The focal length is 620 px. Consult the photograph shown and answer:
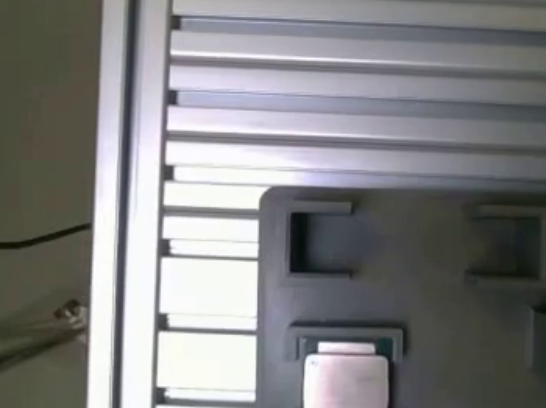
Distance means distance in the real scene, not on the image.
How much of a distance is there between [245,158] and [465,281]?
133 mm

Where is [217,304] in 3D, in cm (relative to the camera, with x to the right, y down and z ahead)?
(-2.9, 5.4, 33.1)

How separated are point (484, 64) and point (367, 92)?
0.211 ft

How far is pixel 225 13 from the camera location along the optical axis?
1.113 feet

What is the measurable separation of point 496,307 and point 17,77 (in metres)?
1.151

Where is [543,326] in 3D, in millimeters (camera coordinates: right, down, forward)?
(135, 61, 291)

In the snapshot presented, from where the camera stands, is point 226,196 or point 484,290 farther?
point 226,196

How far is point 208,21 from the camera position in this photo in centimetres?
34.0

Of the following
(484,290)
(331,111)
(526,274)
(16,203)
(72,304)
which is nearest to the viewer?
(526,274)

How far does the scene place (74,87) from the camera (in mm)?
1234

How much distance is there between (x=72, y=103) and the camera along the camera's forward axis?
1.233m

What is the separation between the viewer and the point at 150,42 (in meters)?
0.342

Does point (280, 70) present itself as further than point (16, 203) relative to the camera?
No

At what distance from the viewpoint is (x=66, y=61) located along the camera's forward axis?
123.9cm

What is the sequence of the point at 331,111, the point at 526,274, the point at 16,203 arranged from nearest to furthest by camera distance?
the point at 526,274 → the point at 331,111 → the point at 16,203

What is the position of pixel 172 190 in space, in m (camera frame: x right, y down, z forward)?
(-0.053, -0.007, 0.337)

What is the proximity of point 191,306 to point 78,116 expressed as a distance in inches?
38.50

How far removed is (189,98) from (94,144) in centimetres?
93.3

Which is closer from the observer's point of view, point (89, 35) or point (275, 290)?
point (275, 290)

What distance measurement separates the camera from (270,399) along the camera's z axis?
1.042 feet

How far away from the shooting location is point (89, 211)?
1.219 metres

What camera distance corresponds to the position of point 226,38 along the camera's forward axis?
338 mm

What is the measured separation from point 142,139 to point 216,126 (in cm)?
3.9
